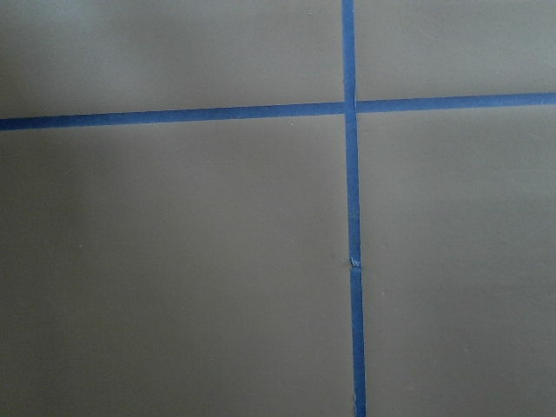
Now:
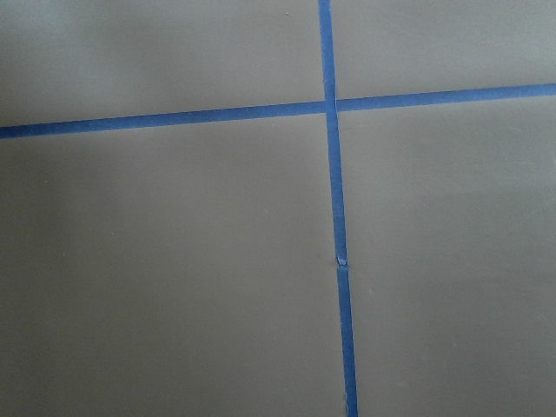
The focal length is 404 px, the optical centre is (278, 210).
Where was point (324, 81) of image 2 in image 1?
[344, 82]
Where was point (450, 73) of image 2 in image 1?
[472, 78]
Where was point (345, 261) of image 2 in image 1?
[358, 263]
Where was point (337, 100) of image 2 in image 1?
[357, 101]
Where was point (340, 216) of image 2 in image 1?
[356, 218]
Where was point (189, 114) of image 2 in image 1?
[209, 111]
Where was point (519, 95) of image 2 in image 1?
[541, 102]
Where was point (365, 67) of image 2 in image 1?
[386, 69]
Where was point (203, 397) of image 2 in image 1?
[212, 392]
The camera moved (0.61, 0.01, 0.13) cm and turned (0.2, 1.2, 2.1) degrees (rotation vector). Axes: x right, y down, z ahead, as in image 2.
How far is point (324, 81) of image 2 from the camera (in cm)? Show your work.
In image 1: (344, 82)
Lens distortion: small
Without the rotation = (344, 82) rotated by (-0.2, -1.2, -2.1) degrees = (331, 82)
Disparity in x = 331 − 324 = 7 px, too small to triangulate
Depth by eye ≈ 34.4 cm
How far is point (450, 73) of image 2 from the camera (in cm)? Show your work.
In image 1: (472, 78)
Lens distortion: small
Without the rotation = (472, 78) rotated by (-0.2, -1.2, -2.1) degrees = (457, 74)
Disparity in x = 457 − 450 = 7 px, too small to triangulate
Depth by eye ≈ 34.2 cm
